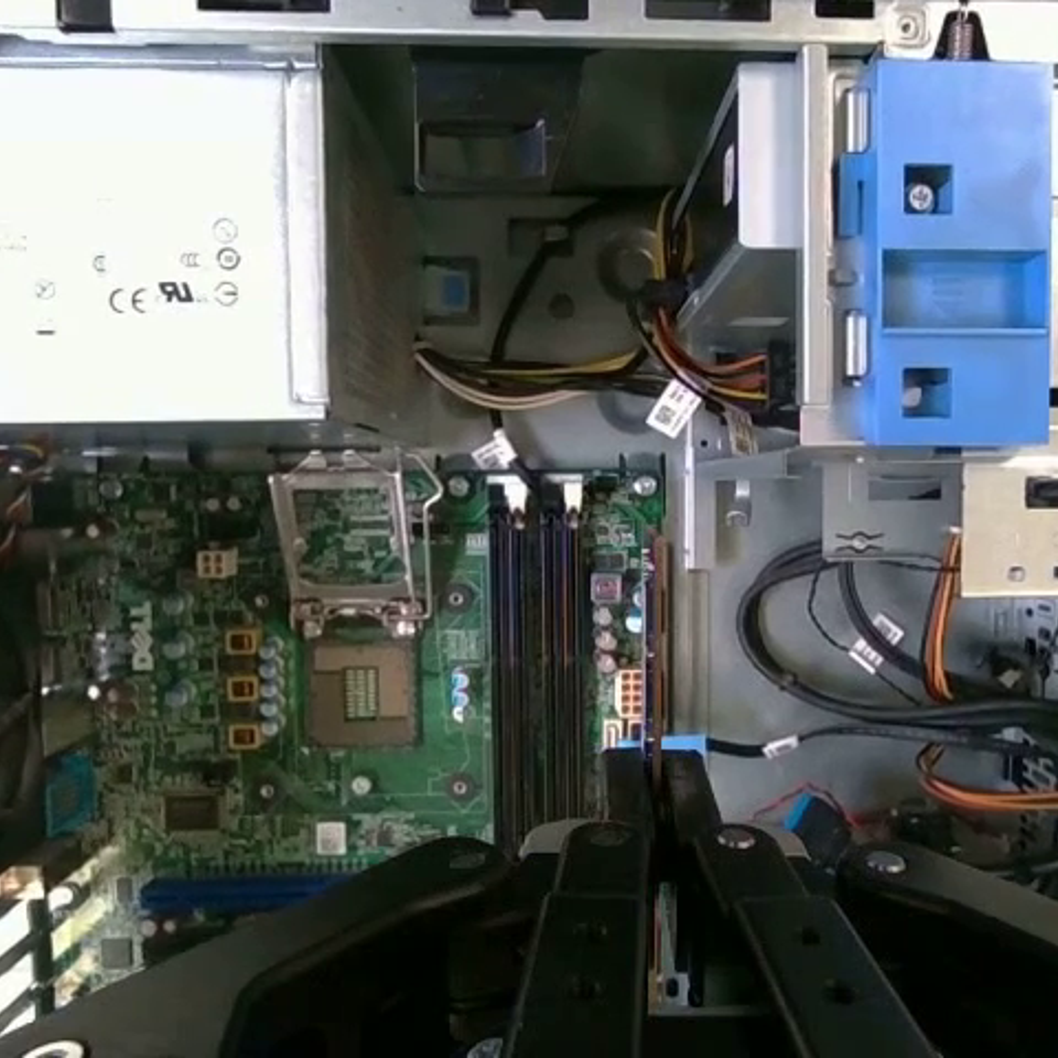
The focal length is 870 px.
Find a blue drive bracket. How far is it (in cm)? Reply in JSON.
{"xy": [946, 192], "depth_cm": 18.6}
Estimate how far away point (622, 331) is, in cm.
34.4
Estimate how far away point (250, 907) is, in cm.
33.6
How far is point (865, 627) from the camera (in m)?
0.327
